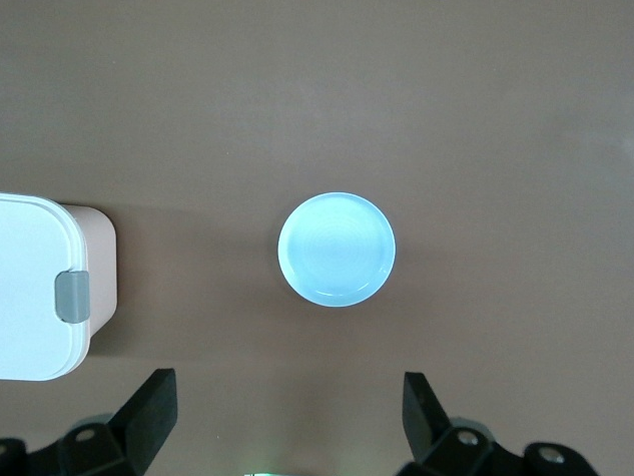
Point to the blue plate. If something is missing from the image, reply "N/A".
(337,250)
